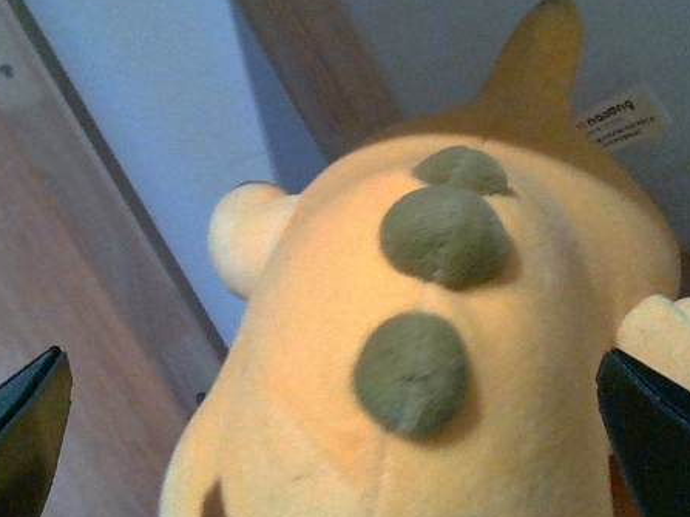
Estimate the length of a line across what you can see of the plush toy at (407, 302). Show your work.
Actual size ≈ 14.1 cm
Endpoints: (216, 268), (652, 347)
Size in the image = sqrt((652 - 216)^2 + (347 - 268)^2) = 443 px
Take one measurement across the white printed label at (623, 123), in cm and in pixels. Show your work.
Actual size ≈ 1.9 cm
Endpoints: (612, 98), (632, 143)
Size in the image = sqrt((632 - 612)^2 + (143 - 98)^2) = 49 px
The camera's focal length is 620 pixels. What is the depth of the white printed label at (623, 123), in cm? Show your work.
Distance from the camera = focal length * actual size / size in the image = 620 * 1.9 / 49 = 24.0 cm
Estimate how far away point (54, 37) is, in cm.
55.3
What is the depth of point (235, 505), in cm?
10.6
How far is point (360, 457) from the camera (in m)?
0.092
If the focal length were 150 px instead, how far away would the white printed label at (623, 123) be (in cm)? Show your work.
Distance from the camera = focal length * actual size / size in the image = 150 * 1.9 / 49 = 5.8 cm
